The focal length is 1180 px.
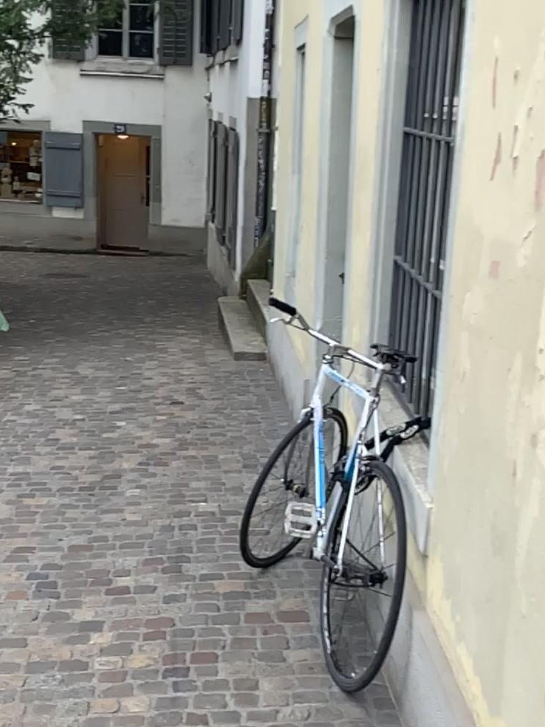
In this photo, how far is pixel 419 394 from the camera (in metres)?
3.84

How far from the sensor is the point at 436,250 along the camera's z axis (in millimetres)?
3726

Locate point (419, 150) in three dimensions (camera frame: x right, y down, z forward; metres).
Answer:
(0.48, -0.69, 3.90)

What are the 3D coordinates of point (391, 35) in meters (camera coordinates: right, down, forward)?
(0.41, -1.13, 4.12)

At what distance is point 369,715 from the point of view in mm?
3242

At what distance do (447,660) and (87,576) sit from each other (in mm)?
1925

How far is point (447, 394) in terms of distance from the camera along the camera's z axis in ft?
9.15

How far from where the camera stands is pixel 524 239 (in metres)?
2.14

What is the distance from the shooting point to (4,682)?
3397mm

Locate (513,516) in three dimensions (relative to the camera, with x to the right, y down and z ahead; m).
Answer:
(0.45, 0.28, 2.18)

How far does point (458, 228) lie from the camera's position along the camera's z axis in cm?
274

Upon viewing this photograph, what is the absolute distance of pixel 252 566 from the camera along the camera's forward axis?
14.4 ft

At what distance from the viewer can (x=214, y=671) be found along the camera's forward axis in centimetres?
349
